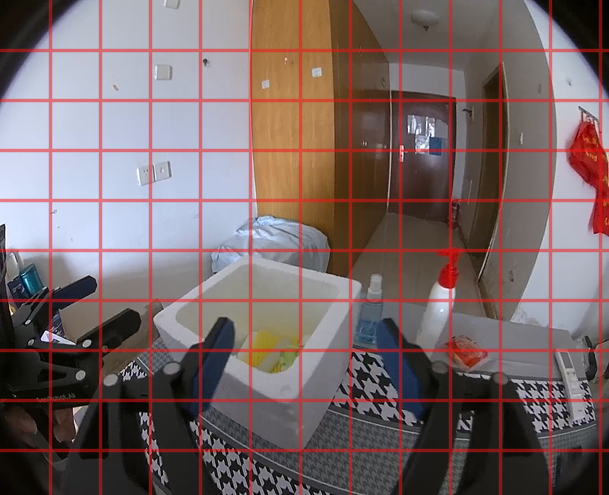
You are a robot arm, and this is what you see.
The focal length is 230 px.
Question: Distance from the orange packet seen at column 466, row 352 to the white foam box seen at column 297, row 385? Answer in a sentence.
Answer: From the white foam box seen at column 297, row 385 to the orange packet seen at column 466, row 352 it is 32.9 cm.

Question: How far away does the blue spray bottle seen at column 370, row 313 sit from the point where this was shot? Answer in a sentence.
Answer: The range from the camera to the blue spray bottle seen at column 370, row 313 is 36.2 cm.

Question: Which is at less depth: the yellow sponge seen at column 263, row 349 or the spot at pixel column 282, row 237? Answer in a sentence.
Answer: Comparing the yellow sponge seen at column 263, row 349 and the spot at pixel column 282, row 237, the smaller distance from the camera belongs to the yellow sponge seen at column 263, row 349.

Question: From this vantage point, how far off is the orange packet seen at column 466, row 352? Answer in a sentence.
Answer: Measured from the camera, the orange packet seen at column 466, row 352 is 30.5 cm away.

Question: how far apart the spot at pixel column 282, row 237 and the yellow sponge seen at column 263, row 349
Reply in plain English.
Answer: Straight-line distance, the spot at pixel column 282, row 237 to the yellow sponge seen at column 263, row 349: 111.1 cm.

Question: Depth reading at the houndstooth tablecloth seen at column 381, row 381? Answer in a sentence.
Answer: Measured from the camera, the houndstooth tablecloth seen at column 381, row 381 is 31.1 cm away.

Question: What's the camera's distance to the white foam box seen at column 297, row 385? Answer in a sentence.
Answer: The photo places the white foam box seen at column 297, row 385 at a depth of 15.3 cm.

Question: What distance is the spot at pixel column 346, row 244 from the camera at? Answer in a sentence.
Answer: The spot at pixel column 346, row 244 lies at roughly 178.6 cm from the camera.

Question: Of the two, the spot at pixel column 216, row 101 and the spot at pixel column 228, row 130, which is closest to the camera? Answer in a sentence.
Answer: Of the spot at pixel column 216, row 101 and the spot at pixel column 228, row 130, the lower depth value goes to the spot at pixel column 216, row 101.

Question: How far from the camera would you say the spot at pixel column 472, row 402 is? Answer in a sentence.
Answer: The range from the camera to the spot at pixel column 472, row 402 is 5.5 cm.

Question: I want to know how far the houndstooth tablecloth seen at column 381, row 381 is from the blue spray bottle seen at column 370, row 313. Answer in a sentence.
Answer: In the real scene, the houndstooth tablecloth seen at column 381, row 381 and the blue spray bottle seen at column 370, row 313 are separated by 11.4 cm, point to point.

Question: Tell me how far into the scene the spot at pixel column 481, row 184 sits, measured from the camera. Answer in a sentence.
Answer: The range from the camera to the spot at pixel column 481, row 184 is 191.5 cm.

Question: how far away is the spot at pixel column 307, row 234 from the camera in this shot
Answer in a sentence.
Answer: In camera coordinates, the spot at pixel column 307, row 234 has a depth of 140.9 cm.

